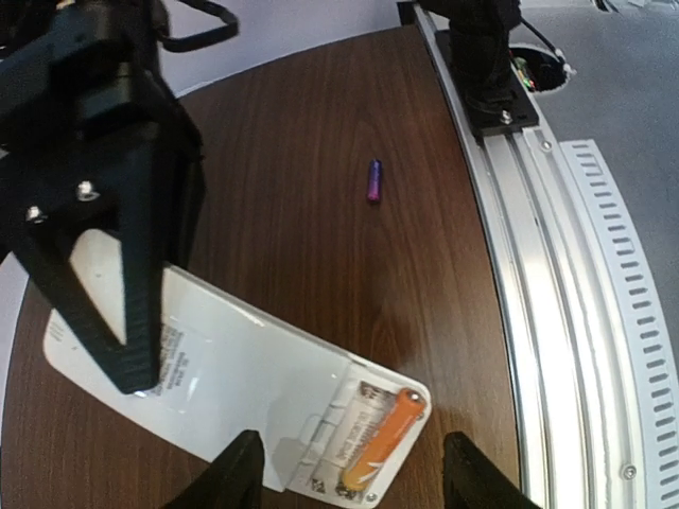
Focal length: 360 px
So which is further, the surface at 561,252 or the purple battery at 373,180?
purple battery at 373,180
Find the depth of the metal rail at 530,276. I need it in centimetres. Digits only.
24.6
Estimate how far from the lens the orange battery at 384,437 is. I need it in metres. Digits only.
0.107
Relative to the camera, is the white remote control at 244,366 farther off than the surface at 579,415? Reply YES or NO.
NO
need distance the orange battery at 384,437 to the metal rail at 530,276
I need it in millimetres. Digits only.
193
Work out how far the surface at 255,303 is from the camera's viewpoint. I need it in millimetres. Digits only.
301
